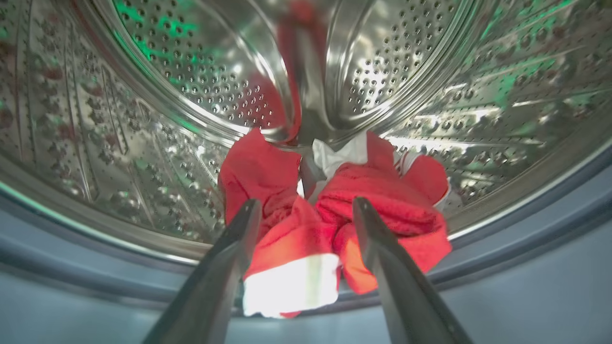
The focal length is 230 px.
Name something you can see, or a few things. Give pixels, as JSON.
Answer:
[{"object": "clothes", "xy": [382, 206]}]

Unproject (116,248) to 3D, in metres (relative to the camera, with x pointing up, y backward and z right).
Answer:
(-0.042, -0.153, -0.129)

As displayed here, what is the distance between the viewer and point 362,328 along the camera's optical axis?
0.490 feet

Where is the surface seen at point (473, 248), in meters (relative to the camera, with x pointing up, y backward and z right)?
(-0.037, -0.134, 0.097)

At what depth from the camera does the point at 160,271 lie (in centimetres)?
16.0

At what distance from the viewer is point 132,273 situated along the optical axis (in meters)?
0.149

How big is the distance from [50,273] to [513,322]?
240 millimetres

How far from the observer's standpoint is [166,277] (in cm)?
15.9

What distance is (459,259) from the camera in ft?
0.454

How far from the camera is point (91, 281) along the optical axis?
131 millimetres

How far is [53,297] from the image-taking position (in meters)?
0.113

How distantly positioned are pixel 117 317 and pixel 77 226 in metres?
0.066

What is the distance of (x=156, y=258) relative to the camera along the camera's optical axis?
0.164m
